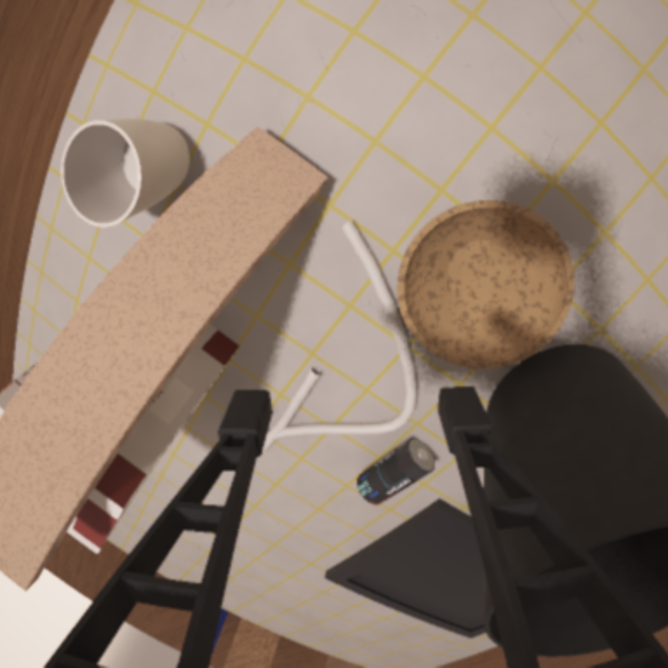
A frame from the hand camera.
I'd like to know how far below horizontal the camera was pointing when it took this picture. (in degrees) 60
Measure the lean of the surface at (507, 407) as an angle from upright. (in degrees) 5
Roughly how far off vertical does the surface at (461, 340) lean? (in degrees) 42
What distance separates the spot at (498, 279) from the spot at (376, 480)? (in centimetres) 15.0
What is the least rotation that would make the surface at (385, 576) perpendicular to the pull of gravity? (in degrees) 5
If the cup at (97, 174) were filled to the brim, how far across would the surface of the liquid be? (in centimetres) 4.9
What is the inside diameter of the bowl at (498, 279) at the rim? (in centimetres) 8.0
